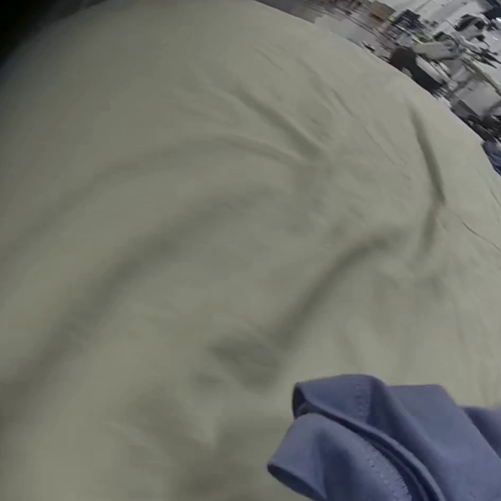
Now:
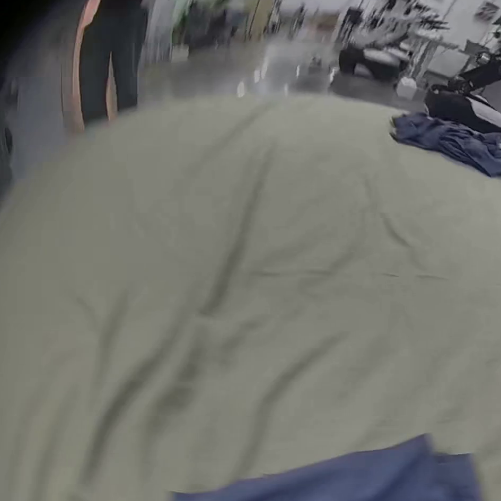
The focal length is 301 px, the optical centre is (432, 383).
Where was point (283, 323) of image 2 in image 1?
[491, 277]
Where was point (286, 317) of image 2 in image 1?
[491, 273]
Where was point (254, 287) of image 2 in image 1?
[463, 232]
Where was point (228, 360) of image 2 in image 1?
[465, 283]
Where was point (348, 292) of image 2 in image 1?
out of view
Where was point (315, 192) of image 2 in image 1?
[469, 178]
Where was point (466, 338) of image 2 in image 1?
out of view
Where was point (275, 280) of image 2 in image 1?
[475, 236]
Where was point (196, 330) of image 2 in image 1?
[432, 238]
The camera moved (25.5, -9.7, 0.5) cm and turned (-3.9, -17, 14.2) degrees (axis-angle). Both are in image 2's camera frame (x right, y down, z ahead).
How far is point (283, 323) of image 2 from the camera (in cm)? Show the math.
Same point in image 1: (491, 277)
Lens distortion: too large to triangulate
Depth by eye ≈ 26.1 cm
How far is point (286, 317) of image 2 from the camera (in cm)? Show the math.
Same point in image 1: (491, 273)
Lens distortion: too large to triangulate
Depth by eye ≈ 26.4 cm
